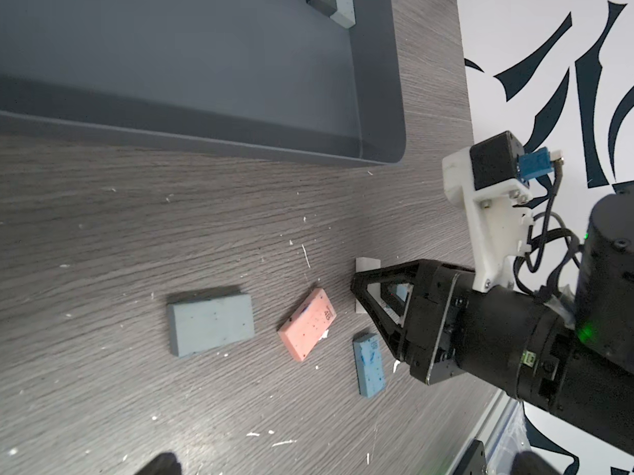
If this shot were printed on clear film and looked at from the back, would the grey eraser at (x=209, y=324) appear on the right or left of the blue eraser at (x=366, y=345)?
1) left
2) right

2)

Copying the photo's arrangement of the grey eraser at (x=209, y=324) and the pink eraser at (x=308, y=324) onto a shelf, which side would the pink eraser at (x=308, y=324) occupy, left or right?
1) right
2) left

1)

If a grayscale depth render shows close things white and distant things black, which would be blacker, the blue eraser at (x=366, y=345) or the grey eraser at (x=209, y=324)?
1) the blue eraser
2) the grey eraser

1)

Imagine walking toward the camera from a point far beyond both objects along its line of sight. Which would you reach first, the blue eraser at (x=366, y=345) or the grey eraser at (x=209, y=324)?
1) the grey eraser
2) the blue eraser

2)

